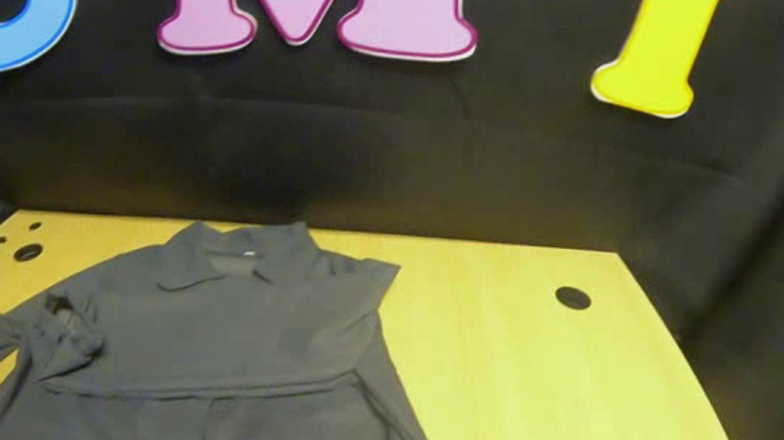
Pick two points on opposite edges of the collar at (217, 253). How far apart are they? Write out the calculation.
Real size ≈ 23.4 cm
Edge pixels: (160, 257), (318, 247)
Apparent size = √((318 − 160)² + (257 − 247)²) = 158 px
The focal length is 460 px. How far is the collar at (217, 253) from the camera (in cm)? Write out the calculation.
Depth = focal length × real size ÷ apparent size = 460 × 23.4 ÷ 158 = 68.1 cm
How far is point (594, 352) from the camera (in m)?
0.502
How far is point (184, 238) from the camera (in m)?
0.681
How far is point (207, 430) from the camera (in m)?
0.390
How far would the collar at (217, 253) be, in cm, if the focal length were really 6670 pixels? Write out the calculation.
Depth = focal length × real size ÷ apparent size = 6670 × 23.4 ÷ 158 = 987.8 cm
